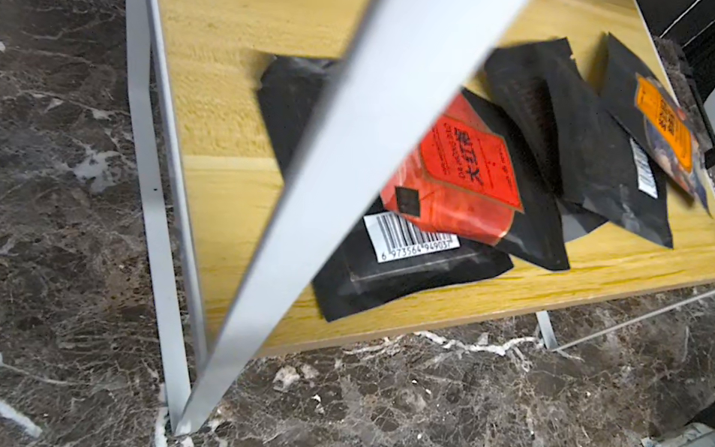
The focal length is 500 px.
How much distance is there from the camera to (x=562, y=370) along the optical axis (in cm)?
39.1

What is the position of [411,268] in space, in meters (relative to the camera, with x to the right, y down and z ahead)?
(0.019, 0.015, 0.170)

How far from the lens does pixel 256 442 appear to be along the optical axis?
285 mm

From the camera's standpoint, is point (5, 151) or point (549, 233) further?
point (5, 151)

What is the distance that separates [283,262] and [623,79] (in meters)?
0.254

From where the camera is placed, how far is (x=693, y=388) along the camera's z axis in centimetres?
44.5

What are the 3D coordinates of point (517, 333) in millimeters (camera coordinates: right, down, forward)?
(130, 84, 388)

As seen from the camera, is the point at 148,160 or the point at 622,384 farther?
the point at 622,384

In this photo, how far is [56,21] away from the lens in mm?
353

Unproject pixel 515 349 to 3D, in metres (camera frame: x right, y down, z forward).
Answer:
(0.126, 0.094, 0.381)

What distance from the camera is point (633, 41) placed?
0.310m

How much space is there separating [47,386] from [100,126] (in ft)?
0.485

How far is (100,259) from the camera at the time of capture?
11.77 inches

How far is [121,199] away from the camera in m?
0.318

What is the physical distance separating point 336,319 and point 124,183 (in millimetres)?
217

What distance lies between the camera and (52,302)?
28.0cm

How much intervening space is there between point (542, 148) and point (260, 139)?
0.121 meters

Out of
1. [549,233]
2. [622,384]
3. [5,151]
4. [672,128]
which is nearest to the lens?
[549,233]

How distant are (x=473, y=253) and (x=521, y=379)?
0.234m

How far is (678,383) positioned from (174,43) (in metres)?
0.490

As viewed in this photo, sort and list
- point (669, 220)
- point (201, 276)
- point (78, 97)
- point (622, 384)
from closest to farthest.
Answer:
point (201, 276), point (669, 220), point (78, 97), point (622, 384)

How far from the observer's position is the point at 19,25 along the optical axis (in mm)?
342
